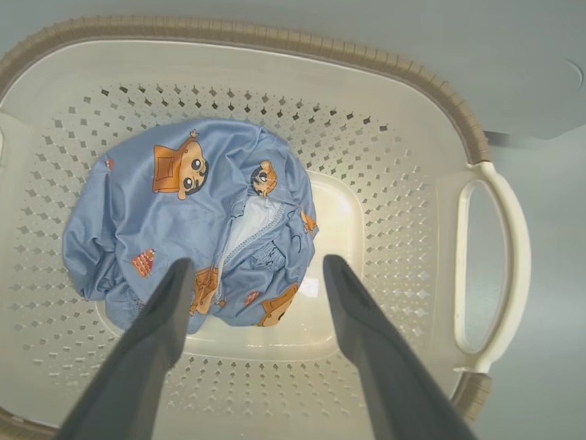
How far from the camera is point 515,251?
17.4cm

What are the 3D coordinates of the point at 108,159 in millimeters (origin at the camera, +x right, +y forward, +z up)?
(-138, 230, 45)

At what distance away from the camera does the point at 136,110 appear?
226 mm

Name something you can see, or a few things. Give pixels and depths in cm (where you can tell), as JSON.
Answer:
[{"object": "clothes", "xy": [179, 214], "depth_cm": 24.9}, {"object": "basket", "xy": [227, 32]}]

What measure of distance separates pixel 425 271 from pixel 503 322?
68mm

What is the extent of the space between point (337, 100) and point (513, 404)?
0.417 meters

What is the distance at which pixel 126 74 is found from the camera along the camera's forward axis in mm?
194

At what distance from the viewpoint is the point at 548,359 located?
429mm

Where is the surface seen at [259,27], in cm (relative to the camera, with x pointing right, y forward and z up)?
(-1.8, 17.4, 10.6)

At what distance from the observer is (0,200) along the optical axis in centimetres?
16.6

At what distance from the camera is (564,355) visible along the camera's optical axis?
43.5cm

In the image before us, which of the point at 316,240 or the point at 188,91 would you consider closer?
the point at 188,91

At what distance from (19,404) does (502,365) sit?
1.534ft

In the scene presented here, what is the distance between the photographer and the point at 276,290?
10.40 inches

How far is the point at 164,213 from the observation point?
24.7 centimetres

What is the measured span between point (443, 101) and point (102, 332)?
0.288 m

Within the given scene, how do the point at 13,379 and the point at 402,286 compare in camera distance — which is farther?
the point at 402,286

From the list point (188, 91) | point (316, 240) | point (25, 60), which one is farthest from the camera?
point (316, 240)
